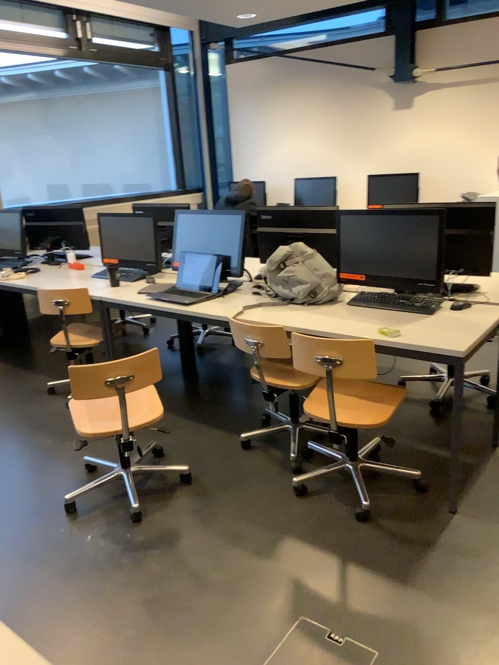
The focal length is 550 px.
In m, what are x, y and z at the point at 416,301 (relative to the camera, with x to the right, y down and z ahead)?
(0.83, -0.12, 2.75)

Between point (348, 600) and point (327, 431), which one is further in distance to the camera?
point (327, 431)

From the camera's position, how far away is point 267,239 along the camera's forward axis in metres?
3.57

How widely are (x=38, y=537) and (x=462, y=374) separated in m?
2.18

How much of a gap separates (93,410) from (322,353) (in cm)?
107

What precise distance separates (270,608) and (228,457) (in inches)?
41.1

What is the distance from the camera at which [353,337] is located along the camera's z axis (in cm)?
230

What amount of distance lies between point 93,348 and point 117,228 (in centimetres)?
93

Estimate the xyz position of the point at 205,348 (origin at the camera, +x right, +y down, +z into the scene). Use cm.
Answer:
(-35, 18, 446)

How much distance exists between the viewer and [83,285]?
3.69 m

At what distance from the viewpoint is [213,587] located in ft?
6.60

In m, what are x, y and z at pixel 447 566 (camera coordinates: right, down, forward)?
(0.73, 0.89, 2.04)

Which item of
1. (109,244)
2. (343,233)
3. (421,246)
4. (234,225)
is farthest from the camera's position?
(109,244)

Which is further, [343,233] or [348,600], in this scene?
[343,233]

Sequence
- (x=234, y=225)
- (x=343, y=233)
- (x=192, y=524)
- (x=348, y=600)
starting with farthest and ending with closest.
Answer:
(x=234, y=225) → (x=343, y=233) → (x=192, y=524) → (x=348, y=600)

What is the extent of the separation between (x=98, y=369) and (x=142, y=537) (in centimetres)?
73

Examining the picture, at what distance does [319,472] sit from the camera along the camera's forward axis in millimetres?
2607

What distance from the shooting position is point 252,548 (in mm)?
2205

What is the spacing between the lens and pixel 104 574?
2107 millimetres

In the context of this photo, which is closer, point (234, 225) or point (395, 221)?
point (395, 221)

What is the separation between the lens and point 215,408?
11.3 feet

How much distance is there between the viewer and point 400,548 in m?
2.14

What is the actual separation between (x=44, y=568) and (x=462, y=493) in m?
1.79
